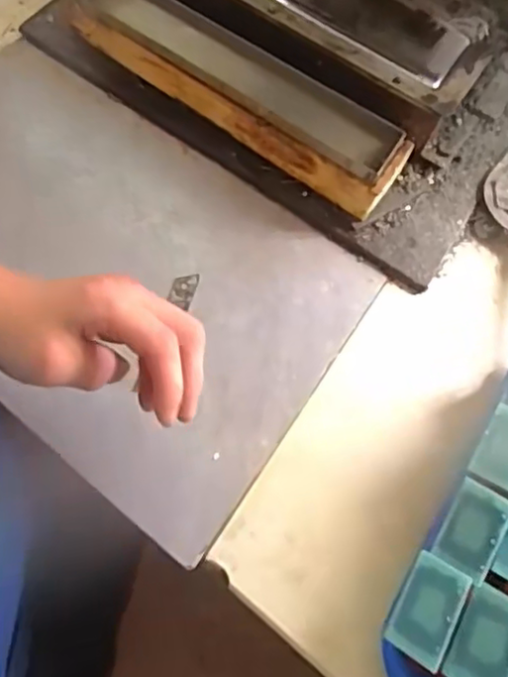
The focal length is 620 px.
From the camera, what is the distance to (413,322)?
508 millimetres

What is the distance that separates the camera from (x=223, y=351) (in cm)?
47.6

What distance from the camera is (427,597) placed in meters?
0.396

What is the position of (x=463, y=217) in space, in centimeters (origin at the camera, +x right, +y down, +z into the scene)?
(17.8, -10.6, 52.8)

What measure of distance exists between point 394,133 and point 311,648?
0.352 metres

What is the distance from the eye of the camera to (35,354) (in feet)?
1.077

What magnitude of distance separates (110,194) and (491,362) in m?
0.332

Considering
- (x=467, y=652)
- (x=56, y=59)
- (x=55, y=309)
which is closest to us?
(x=55, y=309)

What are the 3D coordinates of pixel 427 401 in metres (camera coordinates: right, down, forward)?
(0.126, 0.039, 0.489)

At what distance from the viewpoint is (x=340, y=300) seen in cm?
50.4

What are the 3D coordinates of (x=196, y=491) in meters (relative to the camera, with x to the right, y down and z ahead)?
(-0.039, 0.093, 0.445)

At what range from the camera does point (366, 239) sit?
0.511m

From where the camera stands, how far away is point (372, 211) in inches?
19.97

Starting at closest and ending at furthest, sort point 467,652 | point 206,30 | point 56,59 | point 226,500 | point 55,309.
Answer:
point 55,309 → point 467,652 → point 226,500 → point 206,30 → point 56,59

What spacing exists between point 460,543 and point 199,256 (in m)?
0.257

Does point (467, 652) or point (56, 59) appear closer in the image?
point (467, 652)

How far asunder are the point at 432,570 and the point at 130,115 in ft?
1.370

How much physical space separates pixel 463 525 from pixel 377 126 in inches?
11.20

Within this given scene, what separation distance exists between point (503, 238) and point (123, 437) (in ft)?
1.157

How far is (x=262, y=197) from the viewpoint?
0.526 metres

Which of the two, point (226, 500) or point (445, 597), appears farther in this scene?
point (226, 500)

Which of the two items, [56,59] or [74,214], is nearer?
[74,214]

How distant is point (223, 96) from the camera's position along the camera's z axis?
0.484 m
